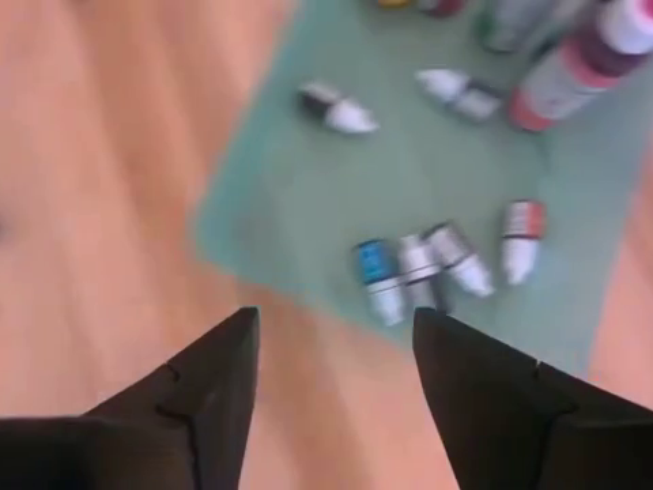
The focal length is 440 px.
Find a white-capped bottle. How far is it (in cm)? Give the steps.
Pixel: (459, 257)
Edges: (434, 227), (487, 295)
Span in the image = sqrt((487 - 434)**2 + (295 - 227)**2) = 86 px
Actual span ~ 4.8 cm
Distance = focal length * actual span / span in the image = 440 * 4.8 / 86 = 24.6 cm
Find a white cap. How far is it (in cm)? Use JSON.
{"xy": [640, 22], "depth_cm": 18.7}
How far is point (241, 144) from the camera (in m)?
0.27
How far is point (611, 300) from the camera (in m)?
0.27
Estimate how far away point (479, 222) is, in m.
0.27
